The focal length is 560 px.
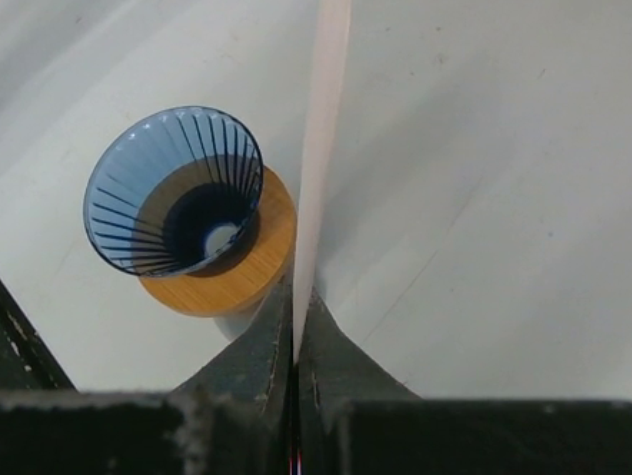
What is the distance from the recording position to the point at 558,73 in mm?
484

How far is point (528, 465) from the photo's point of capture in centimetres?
3.2

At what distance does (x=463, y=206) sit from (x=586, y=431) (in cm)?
43.2

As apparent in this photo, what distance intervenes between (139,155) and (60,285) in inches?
9.96

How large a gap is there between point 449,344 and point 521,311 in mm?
57

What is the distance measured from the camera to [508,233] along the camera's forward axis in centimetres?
43.6

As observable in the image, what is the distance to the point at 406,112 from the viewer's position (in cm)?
49.8

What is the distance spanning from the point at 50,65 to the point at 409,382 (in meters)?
0.52

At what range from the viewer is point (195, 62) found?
575 millimetres

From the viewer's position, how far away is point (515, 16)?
0.52m

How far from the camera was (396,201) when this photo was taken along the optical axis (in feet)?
1.52

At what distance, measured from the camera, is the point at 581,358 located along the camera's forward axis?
0.39 m

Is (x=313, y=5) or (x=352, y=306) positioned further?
(x=313, y=5)

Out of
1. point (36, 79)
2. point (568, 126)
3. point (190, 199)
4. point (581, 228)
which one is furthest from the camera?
point (36, 79)

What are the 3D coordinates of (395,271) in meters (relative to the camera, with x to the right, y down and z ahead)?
(0.062, 0.026, 0.441)

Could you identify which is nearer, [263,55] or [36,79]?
[263,55]

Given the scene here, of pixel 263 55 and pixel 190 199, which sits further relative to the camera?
pixel 263 55

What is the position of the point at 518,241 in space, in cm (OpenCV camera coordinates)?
(15.4, 0.3, 43.1)

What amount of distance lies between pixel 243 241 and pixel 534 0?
40.5cm

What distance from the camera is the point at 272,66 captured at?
551mm

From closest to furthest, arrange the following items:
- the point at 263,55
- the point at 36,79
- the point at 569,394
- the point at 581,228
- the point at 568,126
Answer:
the point at 569,394 → the point at 581,228 → the point at 568,126 → the point at 263,55 → the point at 36,79

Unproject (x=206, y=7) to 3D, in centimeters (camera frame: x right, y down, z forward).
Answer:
(-12.0, -25.1, 60.4)
